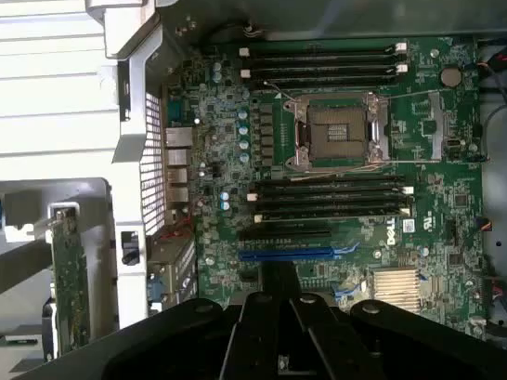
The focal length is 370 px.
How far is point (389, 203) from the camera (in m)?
0.35
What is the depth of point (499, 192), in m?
0.37
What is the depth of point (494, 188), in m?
0.37
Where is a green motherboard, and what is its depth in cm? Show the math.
Position in the image: (411, 255)
Edges: (189, 189), (481, 187)
Size in the image = √((481 - 189)² + (189 - 187)²) = 292 px
Actual size ≈ 28.6 cm
Distance from the camera = focal length × actual size / size in the image = 370 × 28.6 / 292 = 36.2 cm
